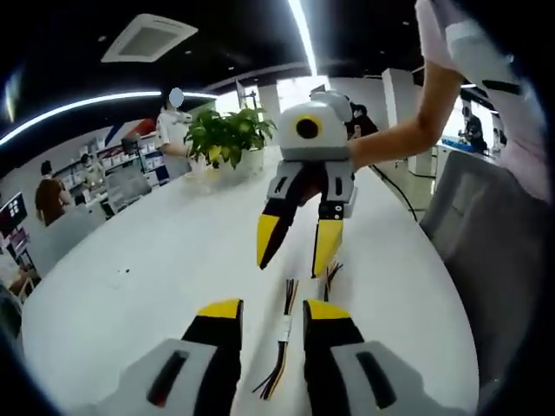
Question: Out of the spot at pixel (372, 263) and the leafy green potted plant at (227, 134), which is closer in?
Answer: The spot at pixel (372, 263).

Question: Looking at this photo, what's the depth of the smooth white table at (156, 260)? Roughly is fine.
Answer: 32 centimeters.

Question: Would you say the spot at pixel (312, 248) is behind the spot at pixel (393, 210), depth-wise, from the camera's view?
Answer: Nope.

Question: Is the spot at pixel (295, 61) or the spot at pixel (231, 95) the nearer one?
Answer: The spot at pixel (295, 61).

